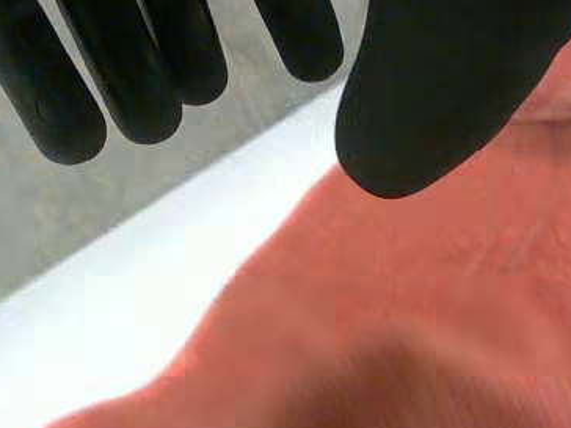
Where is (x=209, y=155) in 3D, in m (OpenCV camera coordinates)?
(-0.099, -0.075, 0.787)

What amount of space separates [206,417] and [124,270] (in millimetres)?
293

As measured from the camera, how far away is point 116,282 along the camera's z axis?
1.979 feet

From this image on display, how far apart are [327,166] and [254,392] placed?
28.9 cm

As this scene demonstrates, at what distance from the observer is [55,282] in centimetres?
68.9

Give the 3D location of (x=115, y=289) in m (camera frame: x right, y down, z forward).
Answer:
(-0.165, 0.072, 0.594)

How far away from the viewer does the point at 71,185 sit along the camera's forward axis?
734 mm

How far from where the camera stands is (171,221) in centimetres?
67.6

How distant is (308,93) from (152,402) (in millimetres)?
527

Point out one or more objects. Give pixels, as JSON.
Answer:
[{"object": "towel", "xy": [487, 370]}]

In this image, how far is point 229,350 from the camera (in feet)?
1.320

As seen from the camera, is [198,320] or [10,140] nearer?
[198,320]

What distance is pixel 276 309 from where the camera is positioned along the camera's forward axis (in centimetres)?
41.9

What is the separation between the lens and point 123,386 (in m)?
0.440

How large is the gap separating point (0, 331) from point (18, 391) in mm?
155

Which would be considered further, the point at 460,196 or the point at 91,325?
the point at 91,325

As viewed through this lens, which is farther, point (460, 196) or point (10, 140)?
point (10, 140)

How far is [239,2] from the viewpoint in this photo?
75.6cm
